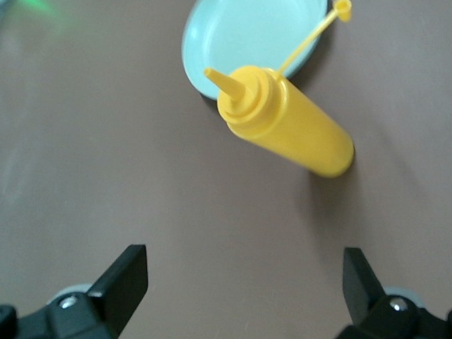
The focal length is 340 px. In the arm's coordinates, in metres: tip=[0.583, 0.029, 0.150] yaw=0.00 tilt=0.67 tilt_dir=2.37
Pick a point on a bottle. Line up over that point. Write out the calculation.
Bottle: pixel (261, 107)
Where the gripper would land: (343, 250)
Error right in the picture ≈ 0.006 m (measured in the arm's xy plane; from this camera angle, the point appears left of the landing spot)
Error up in the picture ≈ 0.078 m
Picture right, in the arm's axes = (cos(yaw), sin(yaw)) = (cos(0.00), sin(0.00)) = (1.000, 0.000)
Picture up, in the arm's axes = (-sin(yaw), cos(yaw)) = (0.000, 1.000)
Move = error right · picture right + error up · picture up = 0.006 · (1.000, 0.000) + 0.078 · (0.000, 1.000) = (0.006, 0.078) m
Goal = tip + move = (0.583, 0.029) + (0.006, 0.078) = (0.589, 0.107) m
Length of the move = √(0.006² + 0.078²) = 0.078 m
Lined up already (within 0.02 m)? 0.078 ≥ 0.02, so no
